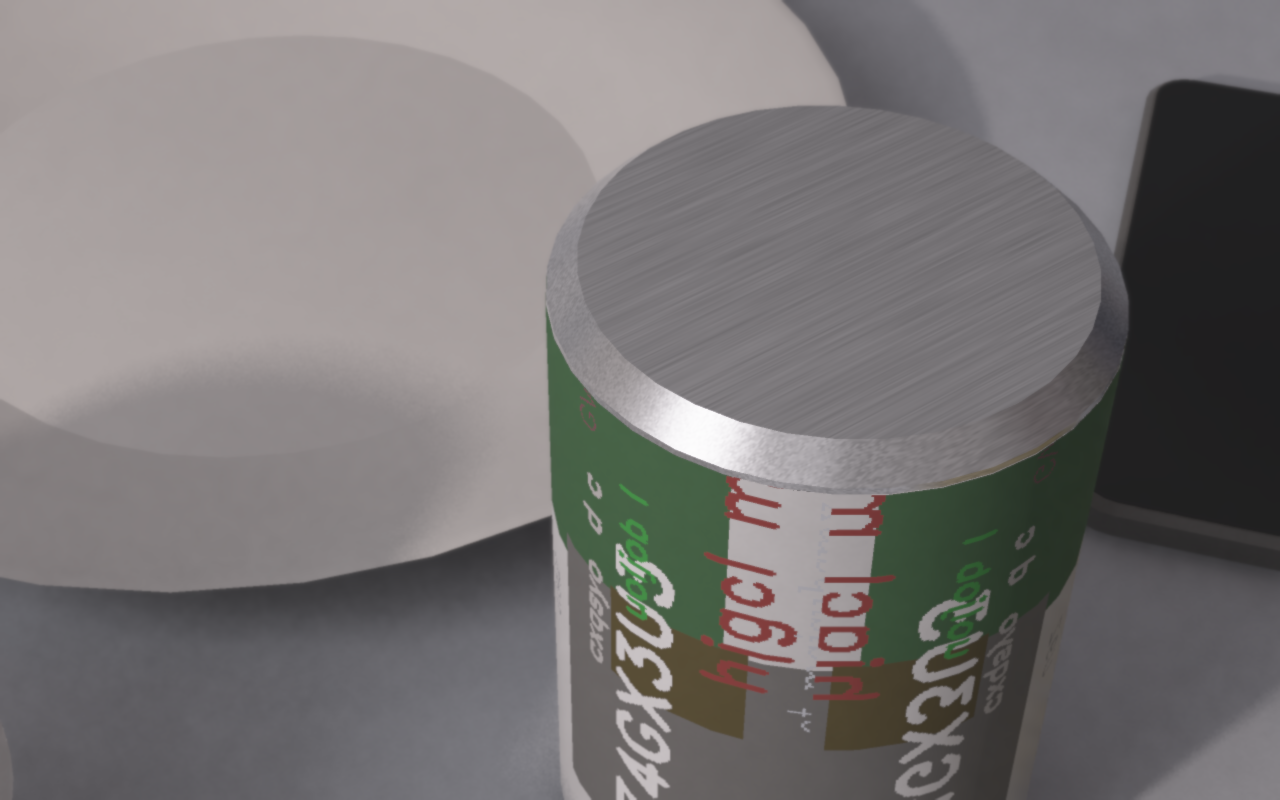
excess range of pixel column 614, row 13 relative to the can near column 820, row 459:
239mm
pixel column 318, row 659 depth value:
360mm
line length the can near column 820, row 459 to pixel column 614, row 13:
258mm
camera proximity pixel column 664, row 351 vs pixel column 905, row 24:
pixel column 664, row 351
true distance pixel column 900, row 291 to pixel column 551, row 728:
121mm
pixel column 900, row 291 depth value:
261mm
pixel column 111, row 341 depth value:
413mm
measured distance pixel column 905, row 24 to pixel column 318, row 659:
229mm
